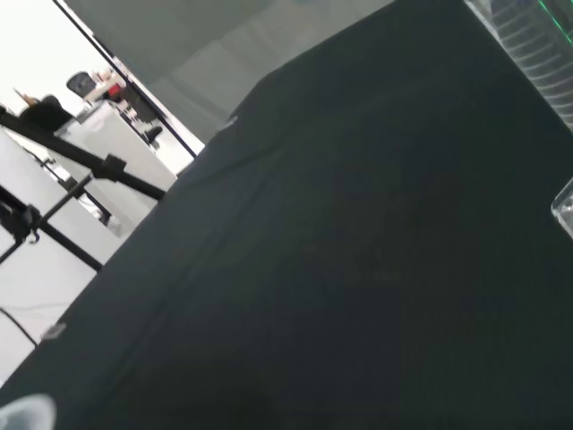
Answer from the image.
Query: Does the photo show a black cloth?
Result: Yes
